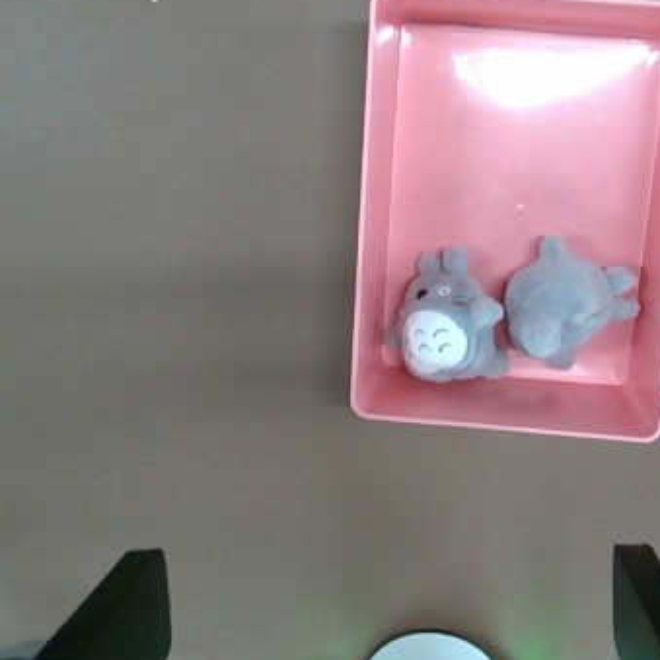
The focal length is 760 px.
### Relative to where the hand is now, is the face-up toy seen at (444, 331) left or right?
Right.

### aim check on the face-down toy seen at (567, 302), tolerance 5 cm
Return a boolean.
False

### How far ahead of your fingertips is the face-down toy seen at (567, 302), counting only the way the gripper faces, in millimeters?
Approx. 431 mm.

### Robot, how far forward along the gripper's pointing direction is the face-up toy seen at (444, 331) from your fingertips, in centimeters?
Approx. 43.2 cm.

